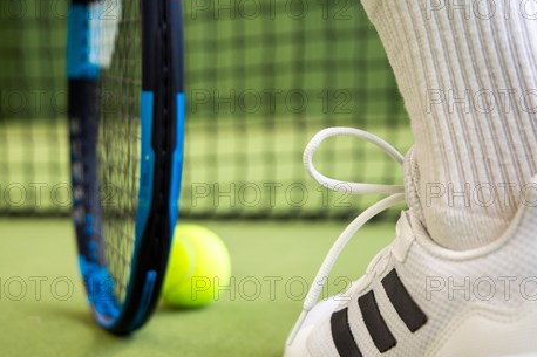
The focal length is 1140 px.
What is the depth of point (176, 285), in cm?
97.4
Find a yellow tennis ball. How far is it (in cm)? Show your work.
Location: (196, 267)
Opposite edges: (187, 306), (204, 227)
Size in the image = √((204 - 187)² + (306 - 227)²) = 81 px
Actual size ≈ 7.1 cm
Depth = focal length × actual size / size in the image = 1140 × 7.1 / 81 = 99.9 cm
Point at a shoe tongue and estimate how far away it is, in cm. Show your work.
Location: (412, 185)
Opposite edges: (409, 149), (422, 224)
Size in the image = √((422 - 409)² + (224 - 149)²) = 76 px
Actual size ≈ 4.4 cm
Depth = focal length × actual size / size in the image = 1140 × 4.4 / 76 = 66.0 cm
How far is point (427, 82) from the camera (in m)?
0.623
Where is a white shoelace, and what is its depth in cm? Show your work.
Location: (353, 190)
Opposite edges: (308, 309), (365, 131)
Size in the image = √((365 - 308)² + (309 - 131)²) = 187 px
Actual size ≈ 11.7 cm
Depth = focal length × actual size / size in the image = 1140 × 11.7 / 187 = 71.3 cm
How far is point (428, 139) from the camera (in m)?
0.629
